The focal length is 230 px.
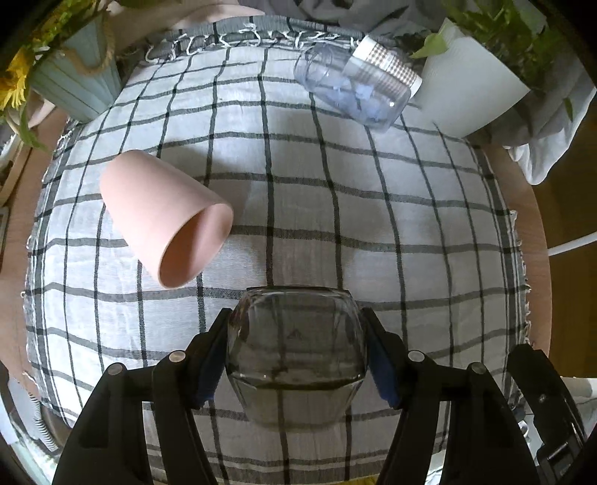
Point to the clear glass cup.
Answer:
[295, 351]

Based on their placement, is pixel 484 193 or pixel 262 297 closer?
pixel 262 297

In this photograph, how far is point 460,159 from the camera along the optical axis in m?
0.239

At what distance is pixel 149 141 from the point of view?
192 millimetres

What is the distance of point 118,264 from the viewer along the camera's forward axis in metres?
0.164

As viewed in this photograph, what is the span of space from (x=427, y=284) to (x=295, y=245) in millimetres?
132

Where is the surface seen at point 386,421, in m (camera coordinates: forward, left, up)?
(0.155, -0.083, -0.155)

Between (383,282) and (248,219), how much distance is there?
0.129 metres

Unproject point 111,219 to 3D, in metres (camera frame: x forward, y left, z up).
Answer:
(0.171, 0.182, 0.032)

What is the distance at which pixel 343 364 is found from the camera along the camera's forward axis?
0.261 feet

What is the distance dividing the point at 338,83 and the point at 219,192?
0.603 ft

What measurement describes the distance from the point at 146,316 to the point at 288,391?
0.151 meters

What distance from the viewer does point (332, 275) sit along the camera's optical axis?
18.8 centimetres

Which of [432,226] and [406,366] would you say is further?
[432,226]

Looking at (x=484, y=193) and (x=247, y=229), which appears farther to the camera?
(x=484, y=193)

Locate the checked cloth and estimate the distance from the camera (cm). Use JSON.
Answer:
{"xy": [373, 224], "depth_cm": 20.2}

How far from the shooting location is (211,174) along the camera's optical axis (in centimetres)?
19.2

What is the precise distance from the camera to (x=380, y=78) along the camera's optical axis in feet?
0.627

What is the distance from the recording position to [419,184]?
220 millimetres
